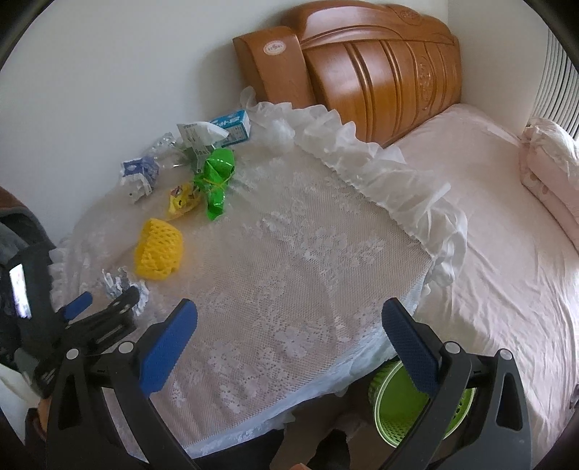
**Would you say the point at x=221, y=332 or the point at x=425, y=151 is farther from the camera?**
The point at x=425, y=151.

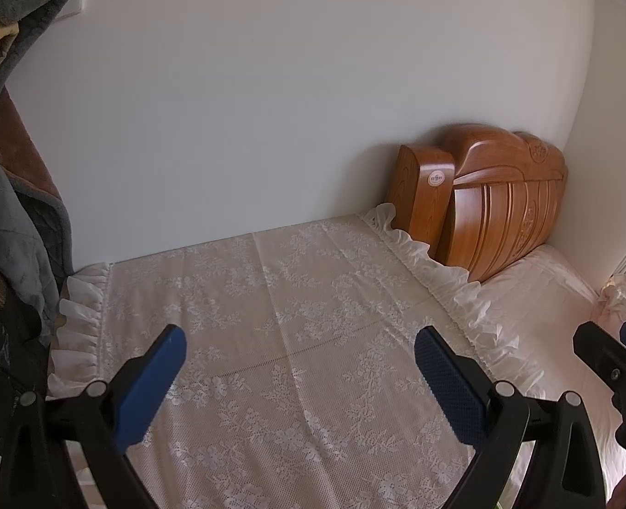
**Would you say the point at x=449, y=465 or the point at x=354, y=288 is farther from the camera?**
The point at x=354, y=288.

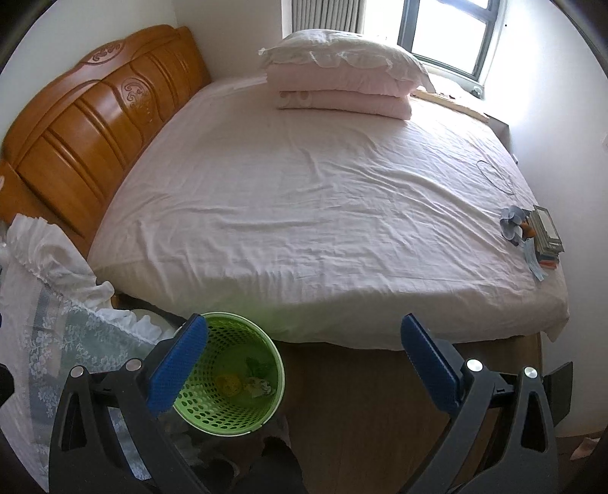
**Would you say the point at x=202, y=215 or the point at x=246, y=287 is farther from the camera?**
The point at x=202, y=215.

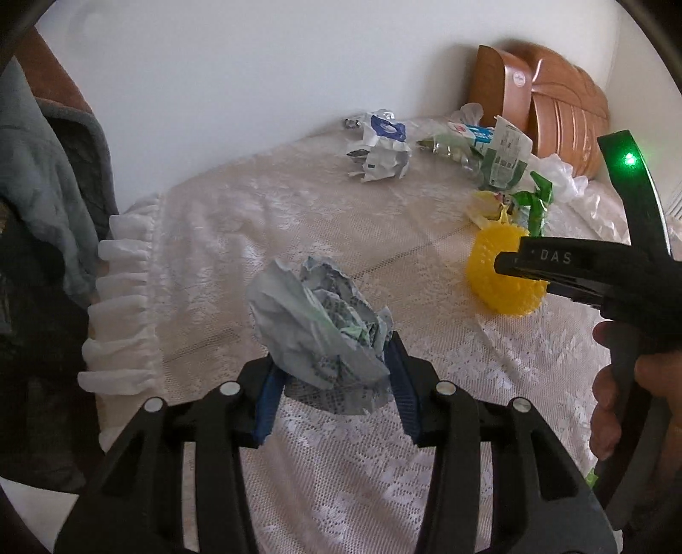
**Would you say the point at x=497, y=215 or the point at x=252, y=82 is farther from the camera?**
The point at x=252, y=82.

